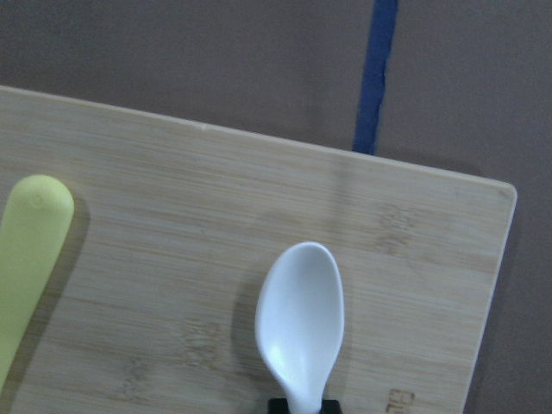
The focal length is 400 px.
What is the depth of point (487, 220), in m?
0.148
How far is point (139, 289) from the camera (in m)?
0.151
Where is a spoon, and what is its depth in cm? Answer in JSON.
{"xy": [299, 319], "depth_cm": 14.2}
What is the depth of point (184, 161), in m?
0.147
